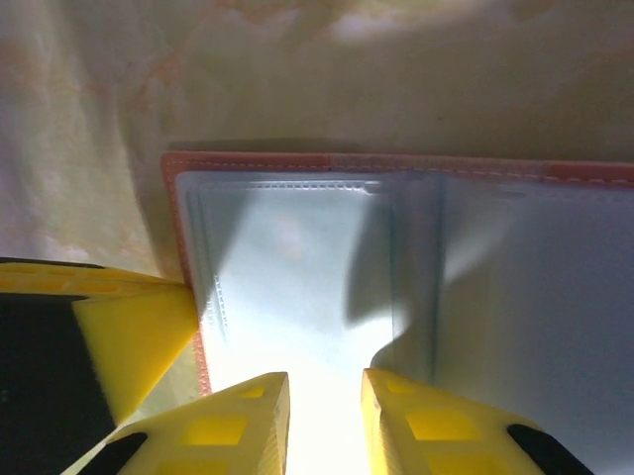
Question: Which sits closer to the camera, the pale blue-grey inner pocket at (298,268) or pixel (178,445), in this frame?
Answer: pixel (178,445)

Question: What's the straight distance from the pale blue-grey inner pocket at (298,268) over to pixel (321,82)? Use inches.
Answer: around 1.8 inches

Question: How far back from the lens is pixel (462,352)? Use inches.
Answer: around 3.5 inches

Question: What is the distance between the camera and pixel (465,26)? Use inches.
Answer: around 2.7 inches

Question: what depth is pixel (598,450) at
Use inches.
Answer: around 3.1 inches

